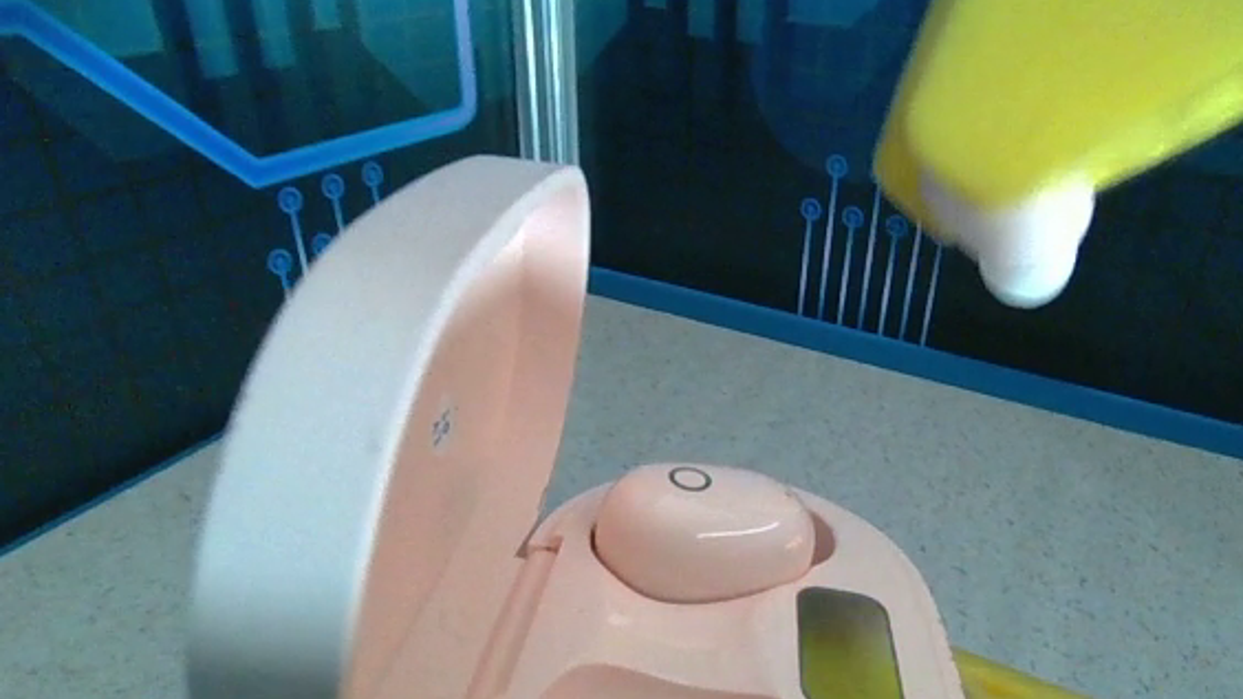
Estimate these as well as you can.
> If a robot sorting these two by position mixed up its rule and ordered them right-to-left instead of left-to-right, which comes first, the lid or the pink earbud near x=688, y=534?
the pink earbud
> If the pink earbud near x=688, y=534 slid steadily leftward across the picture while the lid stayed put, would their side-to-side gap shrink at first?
yes
